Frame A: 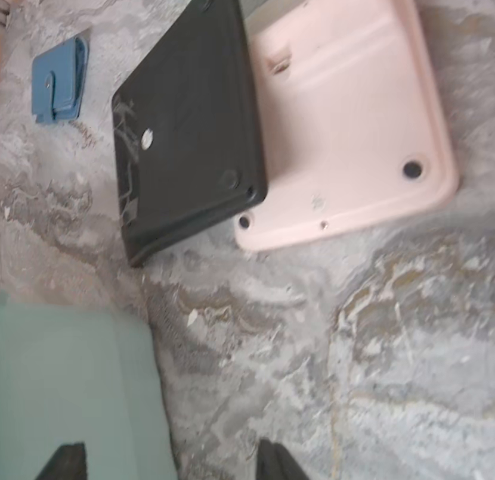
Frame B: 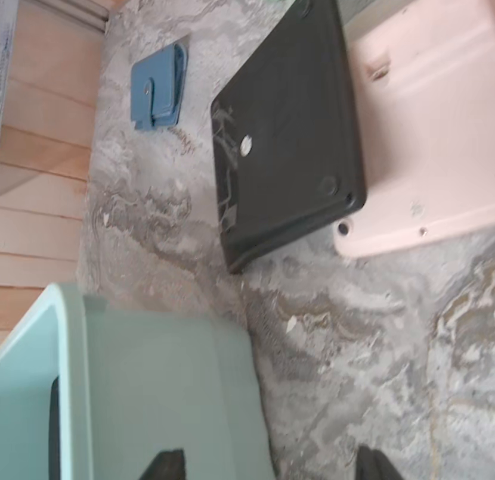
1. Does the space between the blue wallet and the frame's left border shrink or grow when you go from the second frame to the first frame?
shrink
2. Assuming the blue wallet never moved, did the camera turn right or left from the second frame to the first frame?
right
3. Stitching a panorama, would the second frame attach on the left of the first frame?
yes
